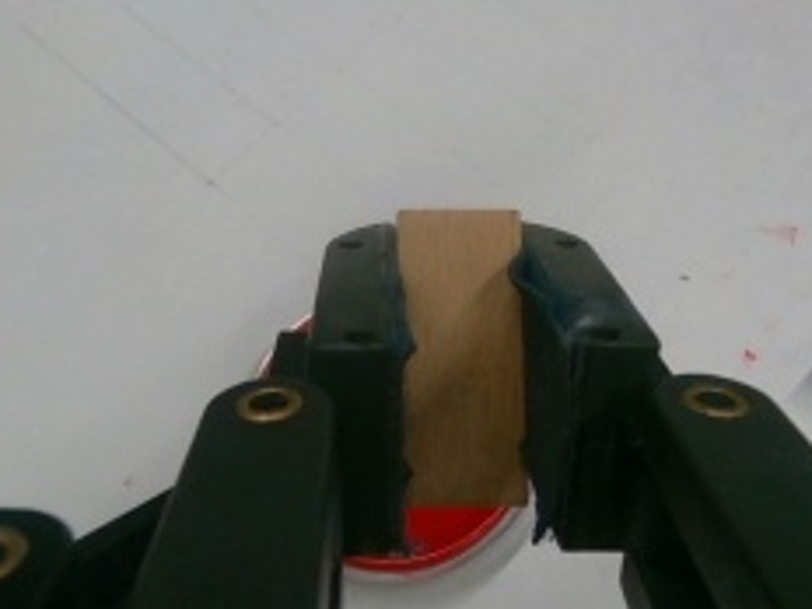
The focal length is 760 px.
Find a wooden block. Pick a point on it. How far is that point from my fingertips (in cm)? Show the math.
Where the fingertips would meet: pixel (447, 307), depth ≈ 10.8 cm
Wooden block: pixel (456, 243), depth ≈ 10.4 cm
Ahead = object depth − fingertip depth = 10.4 − 10.8 = -0.4 cm
Right of the fingertips ≈ 0.1 cm
Down from the fingertips ≈ -0.9 cm
Straight-line distance = √(ahead² + right² + down²) = √((-0.4)² + 0.1² + (-0.9)²) = 1.0 cm
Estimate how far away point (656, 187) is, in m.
0.240
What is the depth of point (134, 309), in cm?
23.1
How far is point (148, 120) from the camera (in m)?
0.256
